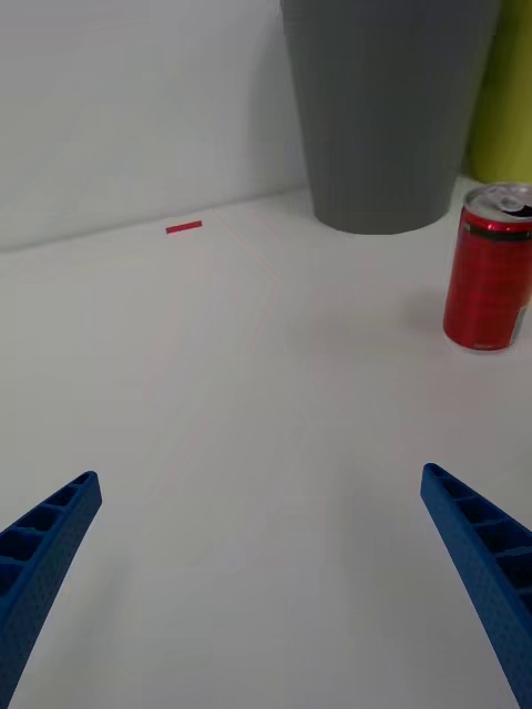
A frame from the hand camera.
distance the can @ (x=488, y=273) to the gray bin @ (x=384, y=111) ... 19.7 centimeters
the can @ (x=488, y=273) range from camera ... 26.6 centimeters
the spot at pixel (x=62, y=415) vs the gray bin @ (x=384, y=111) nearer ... the spot at pixel (x=62, y=415)
